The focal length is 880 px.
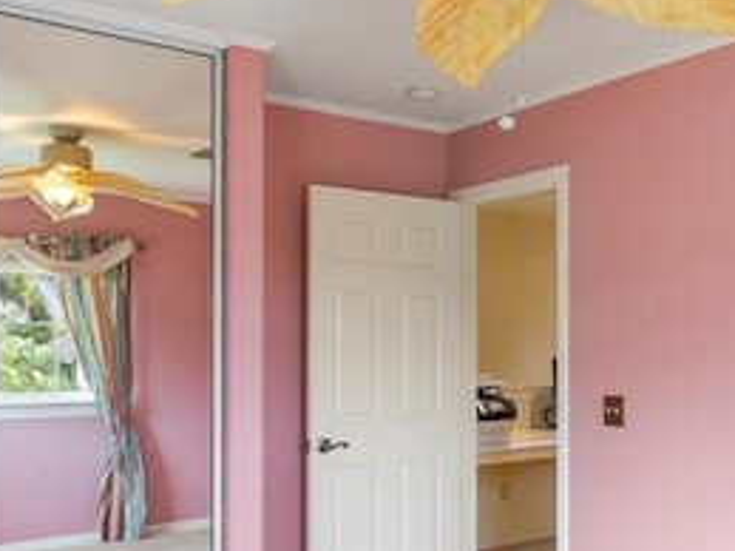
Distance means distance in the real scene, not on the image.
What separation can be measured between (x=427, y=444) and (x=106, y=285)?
165cm

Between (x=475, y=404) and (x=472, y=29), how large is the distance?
101 inches

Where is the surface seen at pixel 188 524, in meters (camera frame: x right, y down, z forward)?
(-0.58, 0.86, 3.17)

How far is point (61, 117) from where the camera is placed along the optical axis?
3.08 metres

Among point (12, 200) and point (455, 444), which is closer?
point (12, 200)

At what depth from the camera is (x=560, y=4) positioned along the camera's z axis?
2772 millimetres

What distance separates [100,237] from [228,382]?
608 millimetres

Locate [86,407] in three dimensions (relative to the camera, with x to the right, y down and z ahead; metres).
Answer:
(-0.86, 0.43, 3.07)

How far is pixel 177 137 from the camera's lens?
3.24 metres

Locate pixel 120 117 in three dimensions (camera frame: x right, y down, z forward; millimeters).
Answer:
(-758, -495, 3184)

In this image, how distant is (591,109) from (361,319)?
4.44ft

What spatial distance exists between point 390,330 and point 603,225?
1132mm

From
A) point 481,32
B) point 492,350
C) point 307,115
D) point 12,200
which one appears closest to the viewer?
point 481,32

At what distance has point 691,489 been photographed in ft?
9.60

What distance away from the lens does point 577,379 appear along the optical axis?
3.48 meters

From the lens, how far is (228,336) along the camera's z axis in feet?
10.5

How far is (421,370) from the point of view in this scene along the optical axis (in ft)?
13.5

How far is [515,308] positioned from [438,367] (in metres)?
1.81

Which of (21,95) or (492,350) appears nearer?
(21,95)

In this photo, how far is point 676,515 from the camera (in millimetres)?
2982

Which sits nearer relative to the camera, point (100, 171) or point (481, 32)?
point (481, 32)

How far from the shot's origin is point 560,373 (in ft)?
11.7

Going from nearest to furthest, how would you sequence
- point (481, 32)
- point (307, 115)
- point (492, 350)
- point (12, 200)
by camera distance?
point (481, 32)
point (12, 200)
point (307, 115)
point (492, 350)
